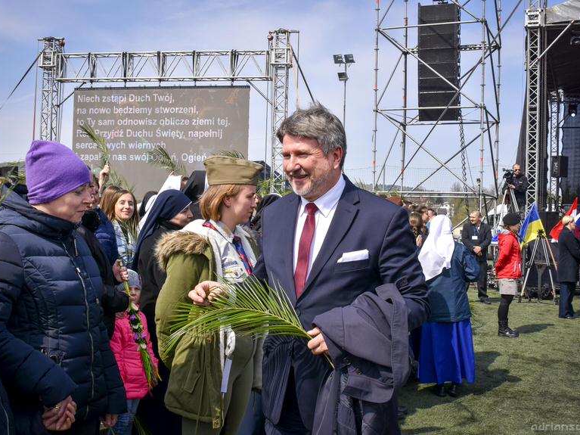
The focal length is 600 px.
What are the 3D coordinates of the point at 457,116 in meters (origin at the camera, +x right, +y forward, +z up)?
(4.19, 15.14, 2.52)

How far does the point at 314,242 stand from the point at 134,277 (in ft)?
5.54

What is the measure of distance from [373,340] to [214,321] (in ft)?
2.23

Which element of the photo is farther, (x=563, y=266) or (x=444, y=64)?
(x=444, y=64)

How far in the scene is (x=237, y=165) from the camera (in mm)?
3140

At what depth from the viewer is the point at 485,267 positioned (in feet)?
43.3

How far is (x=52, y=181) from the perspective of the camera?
2.50 m

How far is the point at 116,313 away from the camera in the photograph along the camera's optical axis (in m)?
3.43

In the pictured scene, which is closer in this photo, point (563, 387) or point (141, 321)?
point (141, 321)

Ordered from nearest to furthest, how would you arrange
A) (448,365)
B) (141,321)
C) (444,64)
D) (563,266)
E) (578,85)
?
(141,321) < (448,365) < (563,266) < (444,64) < (578,85)

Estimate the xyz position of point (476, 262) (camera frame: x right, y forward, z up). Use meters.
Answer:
(2.05, 6.64, -0.49)

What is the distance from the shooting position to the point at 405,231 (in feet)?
7.50

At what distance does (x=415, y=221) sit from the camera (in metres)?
7.55

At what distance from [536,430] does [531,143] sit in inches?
388

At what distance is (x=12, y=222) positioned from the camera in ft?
7.93

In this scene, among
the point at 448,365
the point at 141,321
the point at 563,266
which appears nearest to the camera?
the point at 141,321

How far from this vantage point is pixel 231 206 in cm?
316

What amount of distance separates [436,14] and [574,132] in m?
10.8

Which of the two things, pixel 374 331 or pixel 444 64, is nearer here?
pixel 374 331

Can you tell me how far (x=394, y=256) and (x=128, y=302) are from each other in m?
1.68

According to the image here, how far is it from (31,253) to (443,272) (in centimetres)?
471

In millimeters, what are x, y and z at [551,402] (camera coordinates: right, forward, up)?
(2568, 5924, -1819)

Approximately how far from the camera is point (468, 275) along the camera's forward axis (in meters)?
6.41
